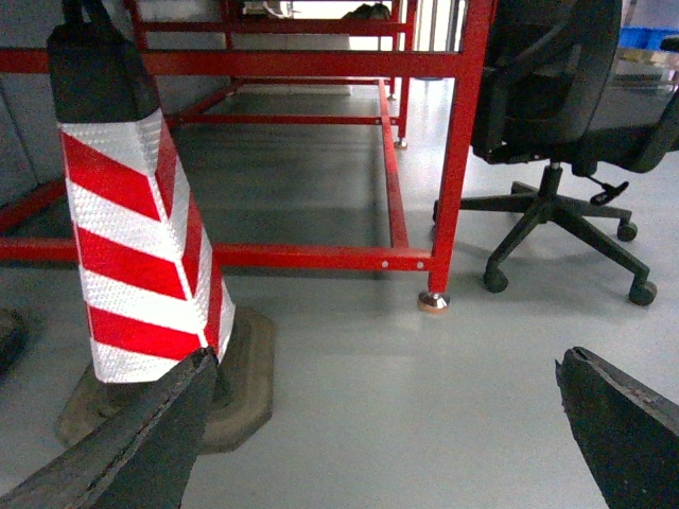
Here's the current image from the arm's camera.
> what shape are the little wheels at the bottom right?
the little wheels are round.
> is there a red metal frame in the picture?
yes, there's a red metal frame standing on the floor.
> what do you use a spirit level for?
you use a spirit level to check whether a surface is level or plumb.
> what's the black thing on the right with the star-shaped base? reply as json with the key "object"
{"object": "office chair"}
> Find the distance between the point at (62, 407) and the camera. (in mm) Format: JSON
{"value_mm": 803}
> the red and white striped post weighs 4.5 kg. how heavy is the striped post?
the striped post weighs 4.5 kg.
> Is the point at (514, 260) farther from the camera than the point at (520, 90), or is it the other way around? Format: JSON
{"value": "point at (514, 260)"}
